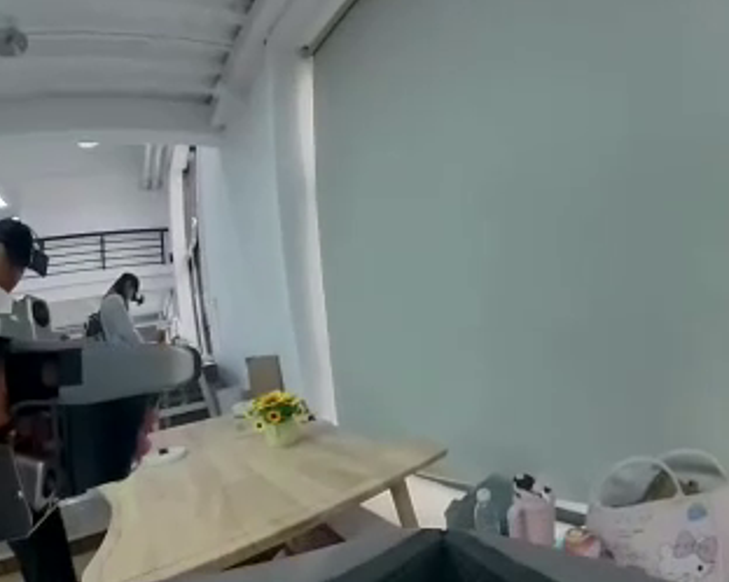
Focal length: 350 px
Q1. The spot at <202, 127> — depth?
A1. ~269.8 cm

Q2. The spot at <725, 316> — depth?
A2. ~45.5 cm

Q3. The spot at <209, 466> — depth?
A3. ~93.6 cm

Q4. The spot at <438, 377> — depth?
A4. ~110.1 cm

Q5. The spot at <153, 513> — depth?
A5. ~65.2 cm

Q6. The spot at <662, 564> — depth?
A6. ~40.0 cm

